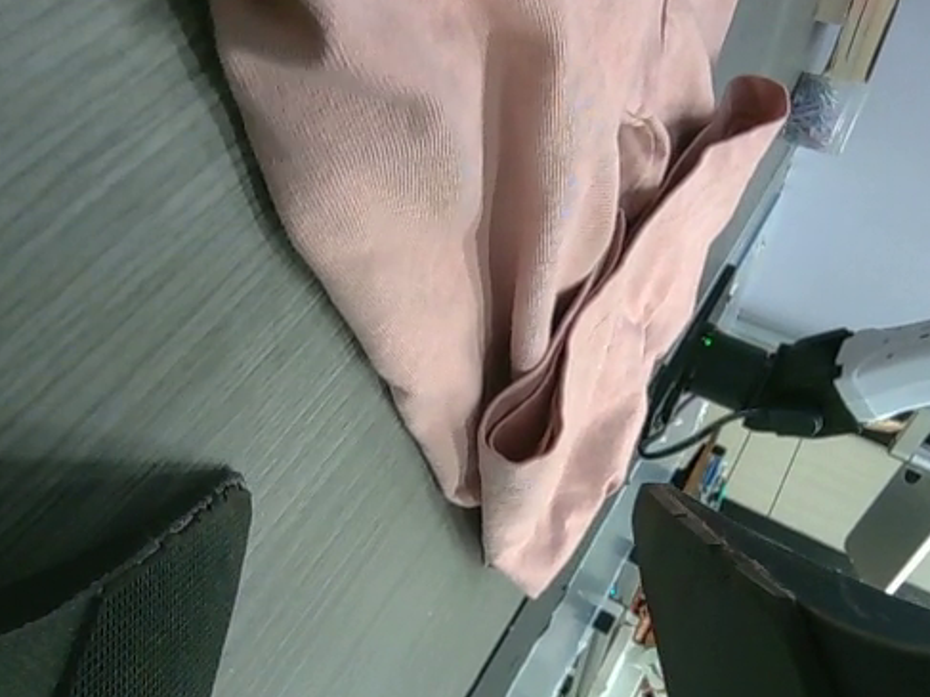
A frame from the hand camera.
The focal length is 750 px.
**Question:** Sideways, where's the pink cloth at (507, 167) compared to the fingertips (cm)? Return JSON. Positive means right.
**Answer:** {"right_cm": 1.4}

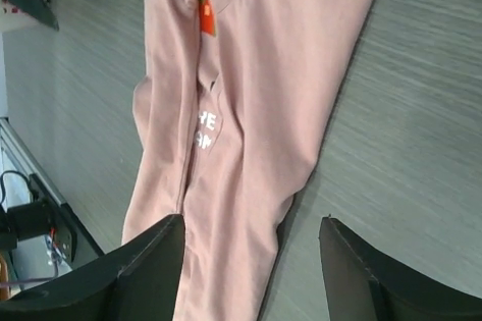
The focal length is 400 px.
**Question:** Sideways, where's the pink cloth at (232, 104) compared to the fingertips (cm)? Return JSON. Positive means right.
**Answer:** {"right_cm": -1.7}

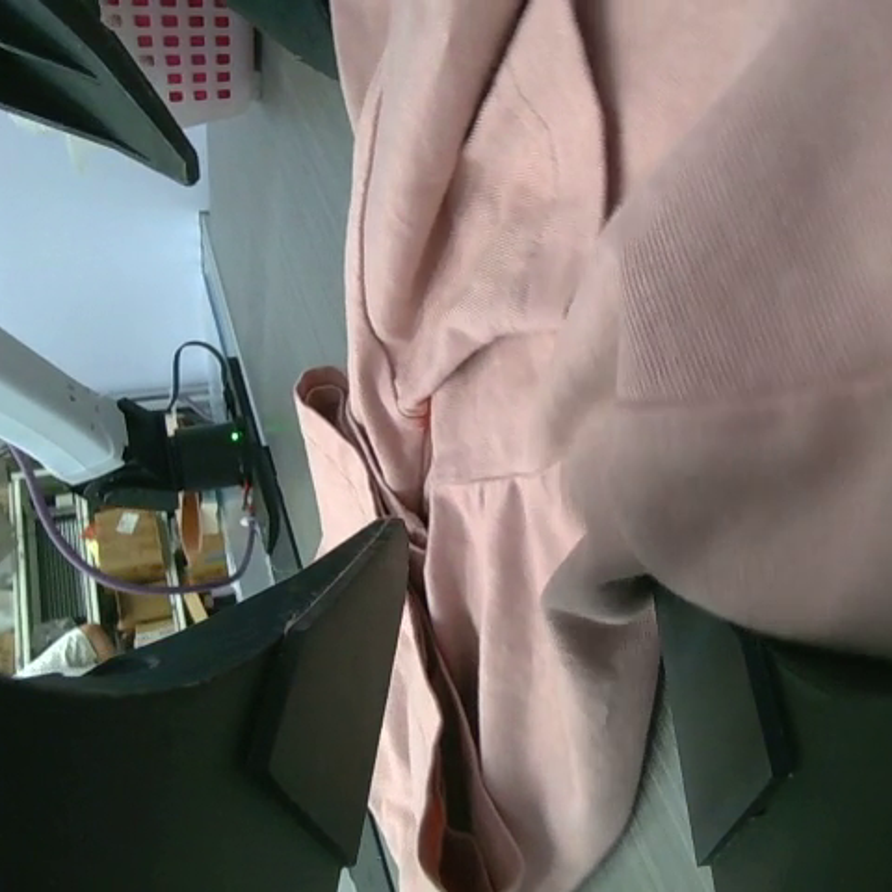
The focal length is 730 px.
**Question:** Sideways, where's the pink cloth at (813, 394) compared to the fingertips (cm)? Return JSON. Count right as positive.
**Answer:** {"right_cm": 3.6}

